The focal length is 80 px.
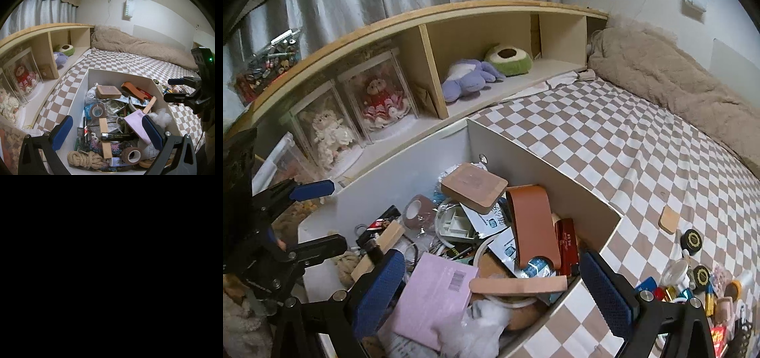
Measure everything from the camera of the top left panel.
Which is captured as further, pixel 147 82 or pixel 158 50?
pixel 158 50

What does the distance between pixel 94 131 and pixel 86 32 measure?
0.98m

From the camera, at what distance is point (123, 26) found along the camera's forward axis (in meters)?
0.91

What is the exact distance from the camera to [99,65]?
0.57 metres

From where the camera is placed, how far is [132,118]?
0.20 meters

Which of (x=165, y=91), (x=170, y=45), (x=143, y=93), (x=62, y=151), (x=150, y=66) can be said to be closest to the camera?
(x=62, y=151)

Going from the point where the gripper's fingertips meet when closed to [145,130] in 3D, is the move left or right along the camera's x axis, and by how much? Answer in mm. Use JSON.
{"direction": "right", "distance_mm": 52}

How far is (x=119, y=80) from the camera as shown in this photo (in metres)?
0.32

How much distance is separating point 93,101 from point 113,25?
3.949 ft

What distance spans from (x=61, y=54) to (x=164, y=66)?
101.6 cm

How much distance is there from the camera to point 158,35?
89.0 centimetres

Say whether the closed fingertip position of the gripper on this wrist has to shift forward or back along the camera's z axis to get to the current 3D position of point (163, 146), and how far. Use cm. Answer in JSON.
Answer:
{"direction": "back", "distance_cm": 8.2}

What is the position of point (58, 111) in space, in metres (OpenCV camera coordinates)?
(-0.181, 0.072, 0.265)

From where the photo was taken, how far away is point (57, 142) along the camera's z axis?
63 mm

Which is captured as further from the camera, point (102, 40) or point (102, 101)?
point (102, 40)

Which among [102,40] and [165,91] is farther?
[102,40]

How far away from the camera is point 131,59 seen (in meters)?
0.76

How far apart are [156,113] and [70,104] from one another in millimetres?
308

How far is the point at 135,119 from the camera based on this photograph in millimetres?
198

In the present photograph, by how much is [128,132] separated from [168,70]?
86.1cm

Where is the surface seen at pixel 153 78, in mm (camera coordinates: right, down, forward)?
(349, -100, 535)

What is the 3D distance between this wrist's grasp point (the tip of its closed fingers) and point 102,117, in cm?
8.7

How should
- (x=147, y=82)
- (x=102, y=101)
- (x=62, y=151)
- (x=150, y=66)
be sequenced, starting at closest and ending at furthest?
1. (x=62, y=151)
2. (x=102, y=101)
3. (x=147, y=82)
4. (x=150, y=66)

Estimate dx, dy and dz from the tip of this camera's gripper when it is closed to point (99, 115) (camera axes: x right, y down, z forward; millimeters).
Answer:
(-20, 27, 83)

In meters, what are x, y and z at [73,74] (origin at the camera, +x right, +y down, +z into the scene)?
(-0.194, -0.102, 0.442)

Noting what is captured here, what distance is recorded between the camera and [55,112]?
0.26 metres

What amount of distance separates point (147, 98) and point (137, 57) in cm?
70.9
